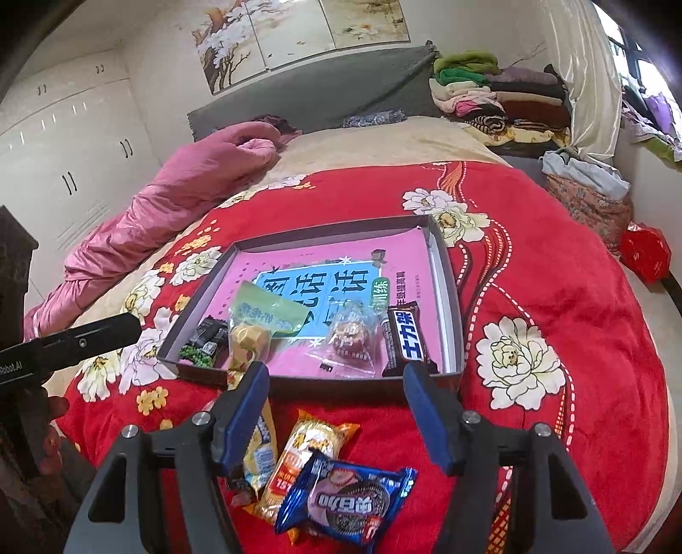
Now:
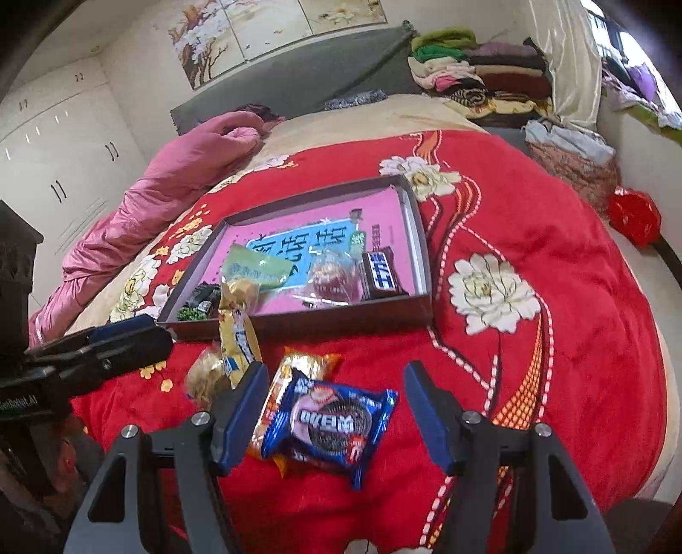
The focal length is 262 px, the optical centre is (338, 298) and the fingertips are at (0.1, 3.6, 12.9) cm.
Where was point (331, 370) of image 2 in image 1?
[348, 440]
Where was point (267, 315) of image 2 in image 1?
[280, 377]
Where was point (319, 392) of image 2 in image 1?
[338, 475]
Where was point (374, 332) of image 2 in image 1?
[396, 402]
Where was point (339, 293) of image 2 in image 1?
[362, 359]
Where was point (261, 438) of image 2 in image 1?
[272, 508]
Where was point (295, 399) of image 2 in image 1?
[312, 480]
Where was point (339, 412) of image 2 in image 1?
[358, 493]
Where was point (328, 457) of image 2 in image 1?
[344, 536]
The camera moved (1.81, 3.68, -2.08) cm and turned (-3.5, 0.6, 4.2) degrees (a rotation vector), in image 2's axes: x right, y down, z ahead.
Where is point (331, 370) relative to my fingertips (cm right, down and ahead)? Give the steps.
In image 1: (348, 440)
Lens distortion: too large to triangulate
Estimated depth ~ 19.6 cm
Right of the camera ~ -0.5 cm
Down from the camera ~ 5.6 cm
From the fingertips = (right, down, depth) - fingertips = (-0.5, 5.6, 19.6) - (0.1, 3.6, 12.9) = (-0.6, 2.0, 6.7) cm
Between the fingers? no
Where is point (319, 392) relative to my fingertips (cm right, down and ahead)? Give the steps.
In image 1: (338, 475)
Lens distortion: too large to triangulate
Estimated depth ~ 15.4 cm
Right of the camera ~ -1.2 cm
Down from the camera ~ 5.8 cm
From the fingertips = (right, down, depth) - fingertips = (-1.2, 5.8, 15.4) - (0.1, 3.6, 12.9) = (-1.3, 2.2, 2.5) cm
Between the fingers? no
